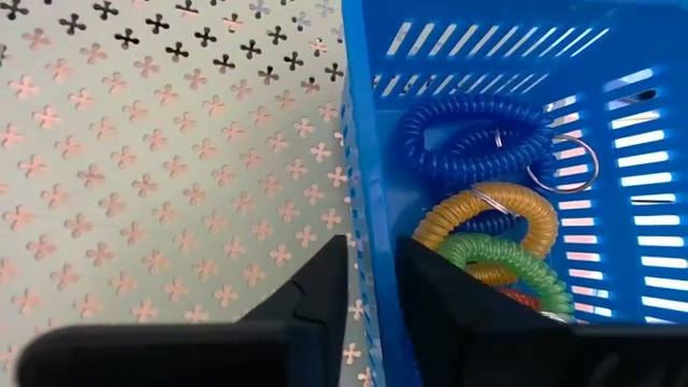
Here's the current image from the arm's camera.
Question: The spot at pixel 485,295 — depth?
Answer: About 6.9 cm

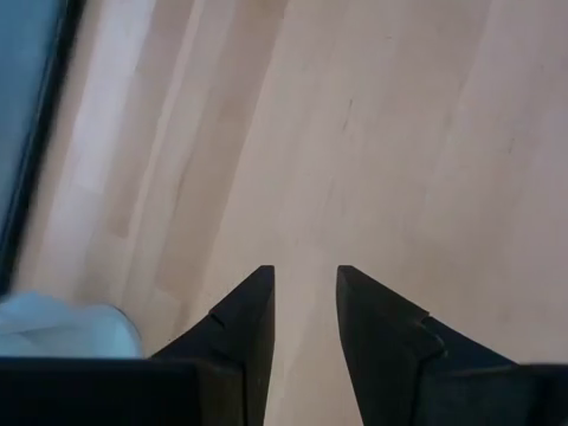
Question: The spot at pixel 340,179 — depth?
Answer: About 27.2 cm

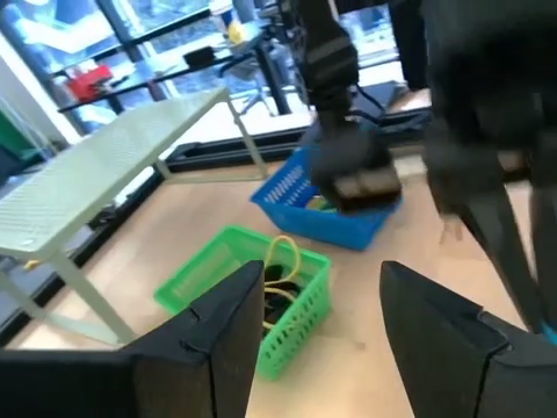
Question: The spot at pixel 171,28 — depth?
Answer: About 340.0 cm

